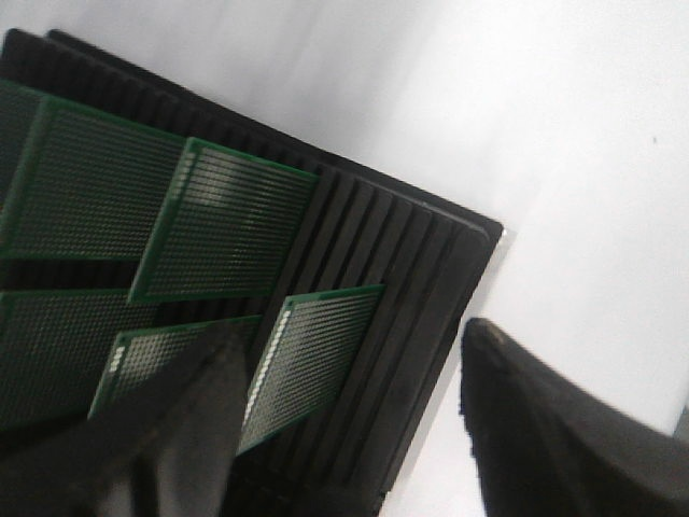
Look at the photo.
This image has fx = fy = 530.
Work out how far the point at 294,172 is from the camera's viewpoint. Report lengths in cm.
22.6

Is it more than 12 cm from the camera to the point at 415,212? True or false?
true

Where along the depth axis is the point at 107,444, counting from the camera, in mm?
69

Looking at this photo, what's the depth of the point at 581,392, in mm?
85

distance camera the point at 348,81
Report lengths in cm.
27.5

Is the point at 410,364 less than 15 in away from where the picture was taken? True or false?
true

